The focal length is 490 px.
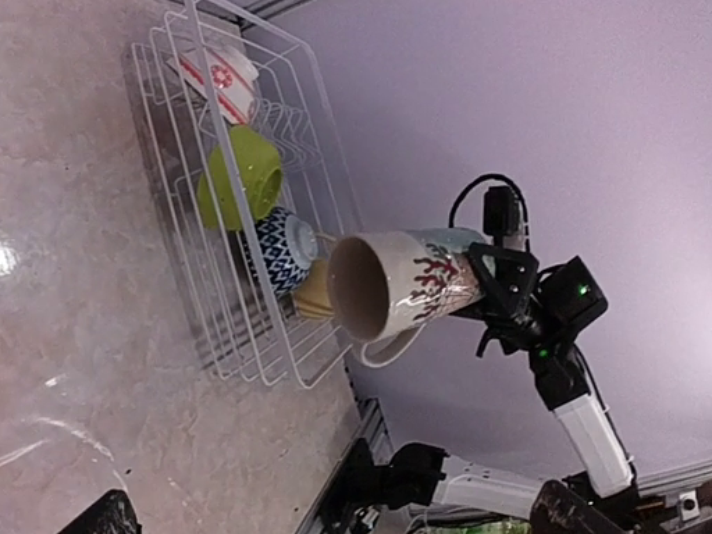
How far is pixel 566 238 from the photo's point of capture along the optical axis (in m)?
0.73

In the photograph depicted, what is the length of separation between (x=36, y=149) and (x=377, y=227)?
22.34 inches

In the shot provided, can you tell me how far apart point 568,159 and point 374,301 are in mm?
474

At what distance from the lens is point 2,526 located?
0.23m

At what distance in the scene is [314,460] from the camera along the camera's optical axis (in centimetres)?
64.1

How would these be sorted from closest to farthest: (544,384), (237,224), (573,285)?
(237,224) < (573,285) < (544,384)

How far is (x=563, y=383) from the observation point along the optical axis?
52.8cm

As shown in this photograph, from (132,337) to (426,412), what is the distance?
60.7 cm

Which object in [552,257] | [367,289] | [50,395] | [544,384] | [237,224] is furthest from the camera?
[552,257]

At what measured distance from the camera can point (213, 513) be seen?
430 millimetres

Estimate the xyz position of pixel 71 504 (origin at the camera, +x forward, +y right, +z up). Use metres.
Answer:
(0.291, -0.208, -0.176)

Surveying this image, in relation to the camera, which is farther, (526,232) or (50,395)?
(526,232)

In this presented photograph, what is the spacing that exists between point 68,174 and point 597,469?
0.69 m

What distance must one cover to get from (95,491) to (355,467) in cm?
46.5

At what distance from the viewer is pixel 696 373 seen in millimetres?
703

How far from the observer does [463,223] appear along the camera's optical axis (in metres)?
0.77

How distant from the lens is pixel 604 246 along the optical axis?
0.71 metres

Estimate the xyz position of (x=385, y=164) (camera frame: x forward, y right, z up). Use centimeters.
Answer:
(79.2, 4.9, 16.7)

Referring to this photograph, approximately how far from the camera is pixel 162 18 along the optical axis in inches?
20.99

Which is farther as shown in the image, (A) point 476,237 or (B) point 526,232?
(B) point 526,232

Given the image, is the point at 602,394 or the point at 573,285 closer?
the point at 573,285

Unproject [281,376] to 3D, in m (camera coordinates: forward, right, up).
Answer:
(0.617, -0.095, -0.140)

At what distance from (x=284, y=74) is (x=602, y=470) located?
787 mm
